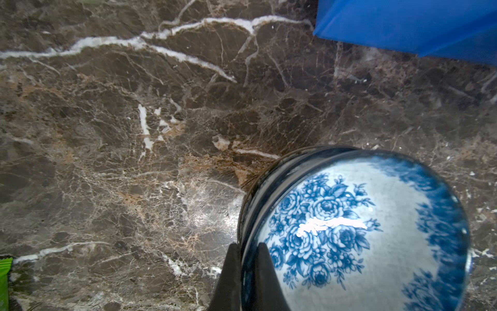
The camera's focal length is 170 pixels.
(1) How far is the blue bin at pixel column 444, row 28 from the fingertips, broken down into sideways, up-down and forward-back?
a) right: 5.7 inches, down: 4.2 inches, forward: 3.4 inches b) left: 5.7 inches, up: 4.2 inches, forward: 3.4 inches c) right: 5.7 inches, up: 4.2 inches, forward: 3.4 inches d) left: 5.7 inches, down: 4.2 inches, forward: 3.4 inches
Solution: c
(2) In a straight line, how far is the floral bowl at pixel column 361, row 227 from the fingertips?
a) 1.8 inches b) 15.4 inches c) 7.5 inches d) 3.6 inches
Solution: d
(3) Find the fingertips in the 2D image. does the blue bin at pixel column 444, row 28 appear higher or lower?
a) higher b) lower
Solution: a
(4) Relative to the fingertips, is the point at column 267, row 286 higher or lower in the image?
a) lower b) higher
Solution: a
